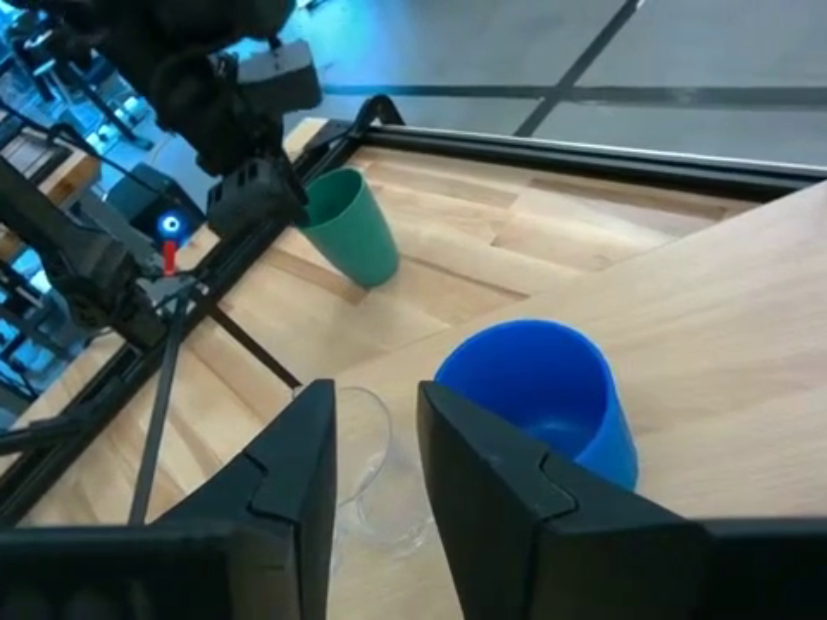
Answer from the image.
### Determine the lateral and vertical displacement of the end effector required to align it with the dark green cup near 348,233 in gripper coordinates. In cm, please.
Left: 0.2 centimetres, down: 5.9 centimetres.

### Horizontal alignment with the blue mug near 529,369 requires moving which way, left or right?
Right.

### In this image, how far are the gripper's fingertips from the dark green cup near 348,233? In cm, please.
40.4 centimetres.

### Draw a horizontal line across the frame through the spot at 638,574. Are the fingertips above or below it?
Above.

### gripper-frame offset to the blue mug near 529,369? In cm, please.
Right: 9.0 centimetres, down: 7.8 centimetres, forward: 16.8 centimetres.

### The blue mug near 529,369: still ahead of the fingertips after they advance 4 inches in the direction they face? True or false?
True.

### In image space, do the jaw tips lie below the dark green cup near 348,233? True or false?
True.

